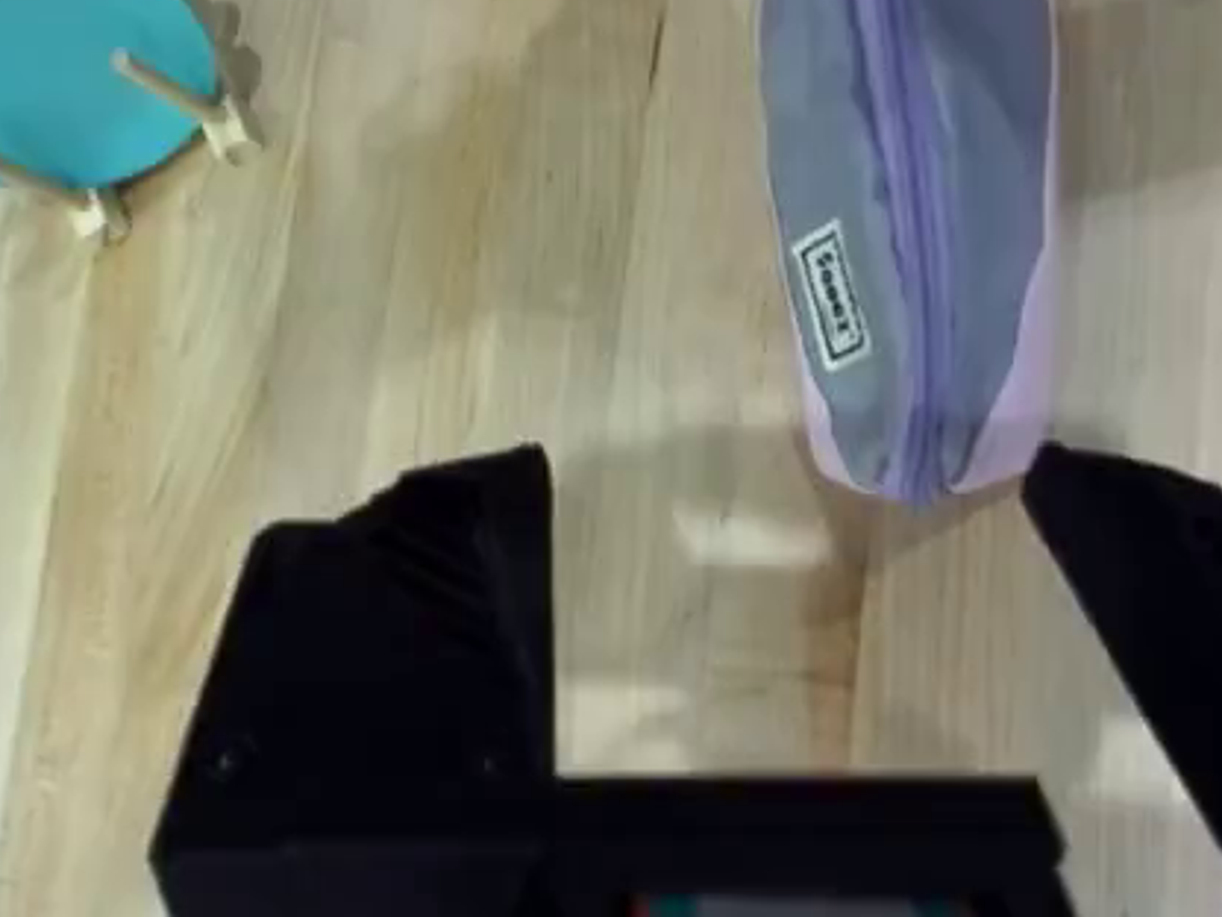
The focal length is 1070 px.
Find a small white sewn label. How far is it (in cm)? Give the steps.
Position in the image: (832, 301)
Edges: (813, 232), (849, 362)
Size in pixels = √((849 − 813)² + (362 − 232)²) = 135 px
Real size ≈ 3.9 cm
Distance = focal length × real size ÷ size in pixels = 1070 × 3.9 ÷ 135 = 30.9 cm
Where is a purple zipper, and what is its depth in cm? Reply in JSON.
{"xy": [891, 66], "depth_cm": 27.8}
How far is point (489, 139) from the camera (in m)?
0.399
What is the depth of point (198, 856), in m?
0.115
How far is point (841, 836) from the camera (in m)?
0.103
